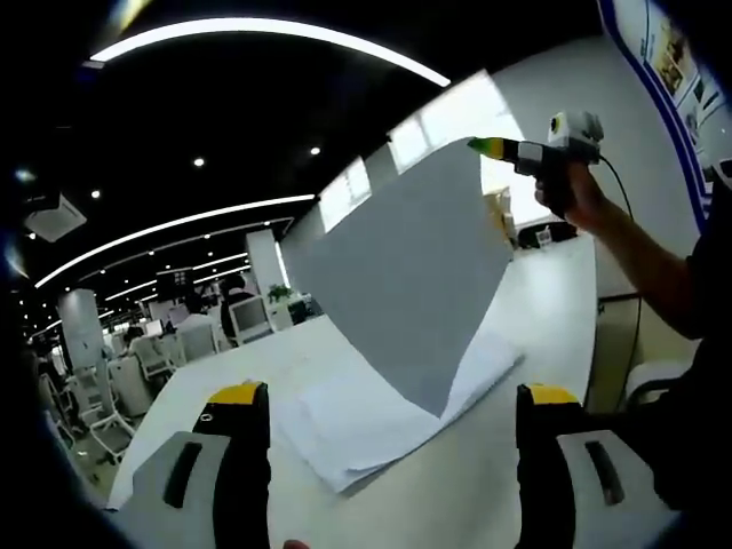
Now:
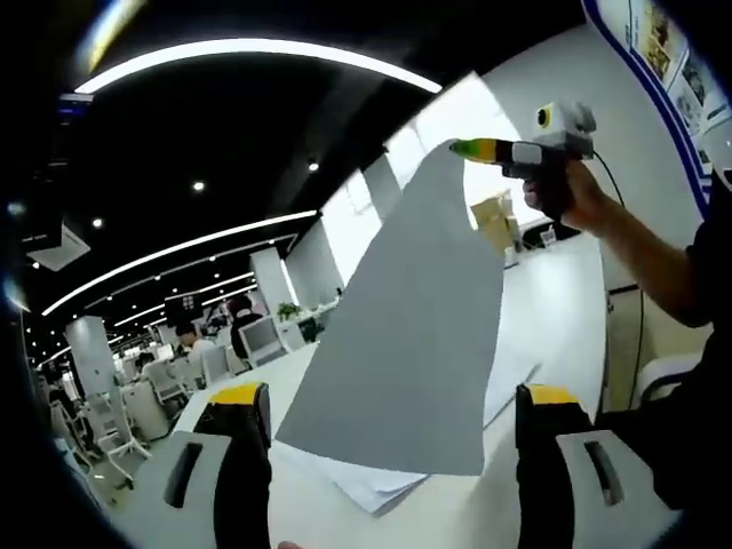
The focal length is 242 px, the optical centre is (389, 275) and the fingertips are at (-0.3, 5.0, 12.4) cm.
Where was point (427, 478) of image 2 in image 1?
[401, 459]
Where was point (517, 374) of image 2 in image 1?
[500, 367]
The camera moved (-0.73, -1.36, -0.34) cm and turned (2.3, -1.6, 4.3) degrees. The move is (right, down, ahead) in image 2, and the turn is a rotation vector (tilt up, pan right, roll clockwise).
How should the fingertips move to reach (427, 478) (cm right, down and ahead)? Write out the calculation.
Match in image 1: (401, 459)
Lens distortion: too large to triangulate
Depth by eye ≈ 17.7 cm
Right of the camera ≈ 3.8 cm
Down from the camera ≈ 20.6 cm
Offset = (right, down, depth) − fingertips = (3.8, 20.6, 17.7) − (-0.3, 5.0, 12.4) = (4.1, 15.6, 5.3) cm
Between the fingers? no
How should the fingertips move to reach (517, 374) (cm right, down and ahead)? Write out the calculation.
Match in image 1: (500, 367)
Lens distortion: too large to triangulate
Depth by eye ≈ 29.3 cm
Right of the camera ≈ 18.6 cm
Down from the camera ≈ 14.4 cm
Offset = (right, down, depth) − fingertips = (18.6, 14.4, 29.3) − (-0.3, 5.0, 12.4) = (18.9, 9.4, 16.9) cm
Between the fingers? no
